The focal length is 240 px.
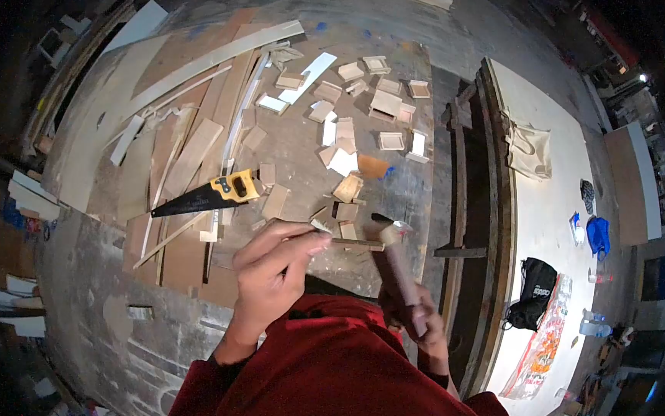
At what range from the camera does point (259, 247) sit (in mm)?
212

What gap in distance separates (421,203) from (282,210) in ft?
1.502

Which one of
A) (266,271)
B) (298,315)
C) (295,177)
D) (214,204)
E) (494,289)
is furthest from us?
(494,289)

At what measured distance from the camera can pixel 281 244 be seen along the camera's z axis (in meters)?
0.208

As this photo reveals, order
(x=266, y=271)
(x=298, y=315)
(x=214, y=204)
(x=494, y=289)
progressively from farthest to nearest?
(x=494, y=289) > (x=214, y=204) > (x=298, y=315) > (x=266, y=271)

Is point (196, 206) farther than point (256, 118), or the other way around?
point (256, 118)

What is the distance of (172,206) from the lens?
2.084ft

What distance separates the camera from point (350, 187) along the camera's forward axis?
0.751 meters

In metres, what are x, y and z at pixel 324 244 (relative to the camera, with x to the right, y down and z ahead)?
(-0.007, 0.035, 0.224)

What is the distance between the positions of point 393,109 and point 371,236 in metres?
0.451

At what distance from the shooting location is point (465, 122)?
139.2 cm

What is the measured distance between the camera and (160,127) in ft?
2.266

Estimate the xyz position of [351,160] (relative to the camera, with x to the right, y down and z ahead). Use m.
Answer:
(0.060, -0.153, 0.752)

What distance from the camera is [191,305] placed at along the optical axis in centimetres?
122.8

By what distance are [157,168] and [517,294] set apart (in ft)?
4.964

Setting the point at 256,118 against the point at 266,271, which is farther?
the point at 256,118

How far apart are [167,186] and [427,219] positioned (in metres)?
0.881

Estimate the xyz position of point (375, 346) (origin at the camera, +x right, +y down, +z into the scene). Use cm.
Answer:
(6.9, 22.5, 33.5)

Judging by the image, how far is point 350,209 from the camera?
2.411 ft

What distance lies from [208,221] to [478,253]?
122.5cm

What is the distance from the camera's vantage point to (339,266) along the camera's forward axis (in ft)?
2.301

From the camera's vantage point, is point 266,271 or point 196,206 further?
point 196,206

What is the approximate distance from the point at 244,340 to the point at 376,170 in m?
0.647
